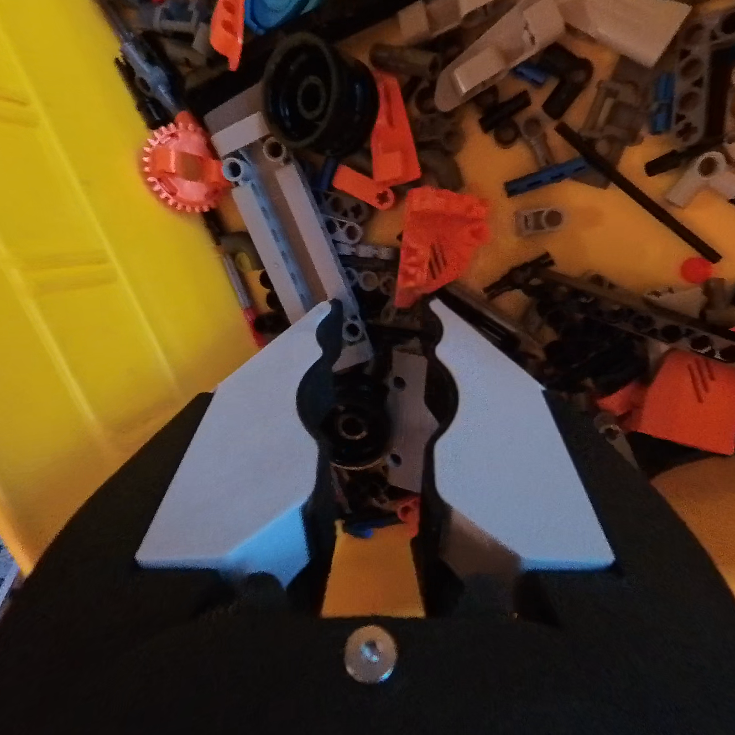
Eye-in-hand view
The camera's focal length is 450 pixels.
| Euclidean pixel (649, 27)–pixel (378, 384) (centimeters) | 12.7 |
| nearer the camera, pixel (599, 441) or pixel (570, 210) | pixel (599, 441) |
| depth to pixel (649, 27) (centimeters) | 10.6 |
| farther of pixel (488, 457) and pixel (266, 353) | pixel (266, 353) |
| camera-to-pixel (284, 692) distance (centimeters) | 5.0 |
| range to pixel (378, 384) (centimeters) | 16.0 |
